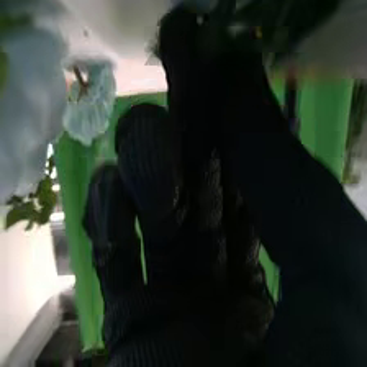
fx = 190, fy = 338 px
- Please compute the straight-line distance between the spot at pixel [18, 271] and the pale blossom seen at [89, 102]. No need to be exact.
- Somewhere around 3.7 m.
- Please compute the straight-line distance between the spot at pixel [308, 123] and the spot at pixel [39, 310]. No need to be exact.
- Somewhere around 4.2 m.
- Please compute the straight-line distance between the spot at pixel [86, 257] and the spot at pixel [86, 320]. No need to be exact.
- Somewhere around 0.3 m.
